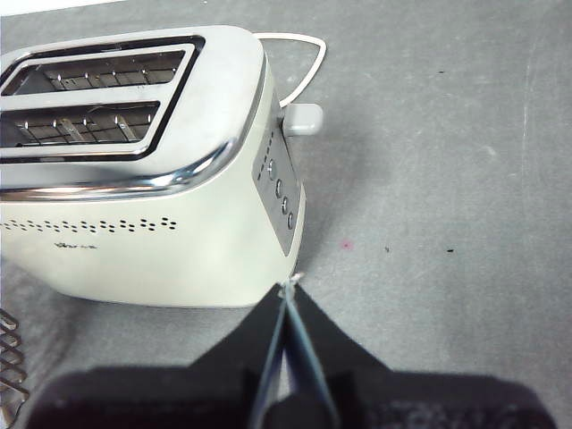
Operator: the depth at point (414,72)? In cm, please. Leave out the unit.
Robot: 48.7
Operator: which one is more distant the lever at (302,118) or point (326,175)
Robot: point (326,175)
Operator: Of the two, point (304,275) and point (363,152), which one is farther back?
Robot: point (363,152)
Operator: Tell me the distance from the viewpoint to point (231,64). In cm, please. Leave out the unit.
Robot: 25.5
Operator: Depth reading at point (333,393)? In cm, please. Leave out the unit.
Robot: 7.0
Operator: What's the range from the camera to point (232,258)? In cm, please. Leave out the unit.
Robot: 27.6
